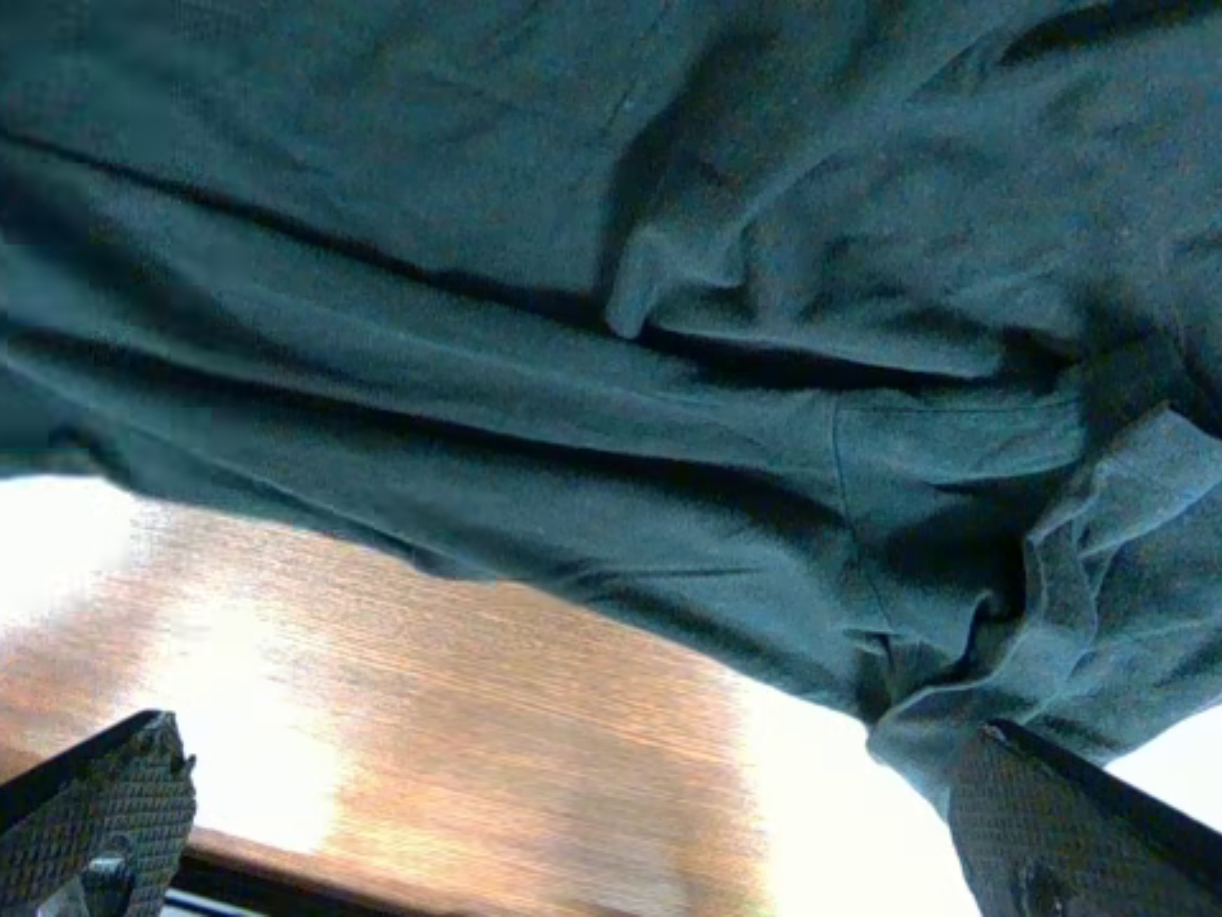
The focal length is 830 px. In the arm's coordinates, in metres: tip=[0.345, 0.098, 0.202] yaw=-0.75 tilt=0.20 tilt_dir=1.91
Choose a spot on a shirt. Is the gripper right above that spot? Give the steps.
Shirt: pixel (525, 281)
Spot straight below the gripper: (676, 366)
Gap right in the picture ≈ -0.054 m
Gap up in the picture ≈ 0.027 m
Picture right, in the arm's axes = (cos(yaw), sin(yaw)) = (cos(-0.75), sin(-0.75)) = (0.732, -0.682)
Picture up, in the arm's axes = (-sin(yaw), cos(yaw)) = (0.682, 0.732)
Move = gap right × picture right + gap up × picture up = -0.054 × (0.732, -0.682) + 0.027 × (0.682, 0.732) = (-0.021, 0.057) m
Goal = tip + move = (0.345, 0.098) + (-0.021, 0.057) = (0.324, 0.155) m
Length of the move = √((-0.021)² + 0.057²) = 0.061 m
Lined up (within 0.02 m)? 0.061 ≥ 0.02, so no
